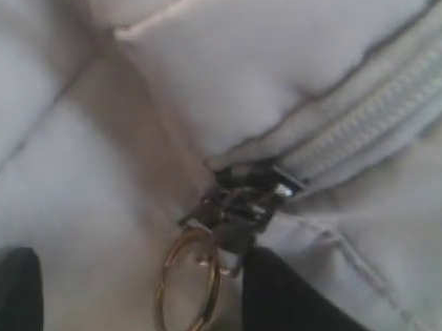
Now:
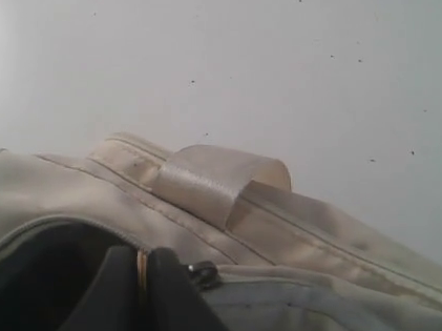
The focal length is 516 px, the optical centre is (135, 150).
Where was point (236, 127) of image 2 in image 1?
out of view
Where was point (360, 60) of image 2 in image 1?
out of view
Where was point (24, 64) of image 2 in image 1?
out of view
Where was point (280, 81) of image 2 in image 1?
out of view
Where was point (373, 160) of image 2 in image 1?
out of view
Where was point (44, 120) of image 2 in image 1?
out of view
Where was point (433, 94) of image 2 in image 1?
out of view
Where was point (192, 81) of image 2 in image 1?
out of view
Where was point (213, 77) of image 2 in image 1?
out of view
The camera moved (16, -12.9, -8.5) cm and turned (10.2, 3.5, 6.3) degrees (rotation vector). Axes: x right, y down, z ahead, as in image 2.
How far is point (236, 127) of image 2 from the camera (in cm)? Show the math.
Same point in image 1: out of view, so can't triangulate
Depth: about 41.2 cm
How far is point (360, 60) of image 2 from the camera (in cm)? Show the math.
Same point in image 1: out of view, so can't triangulate
Depth: about 42.1 cm
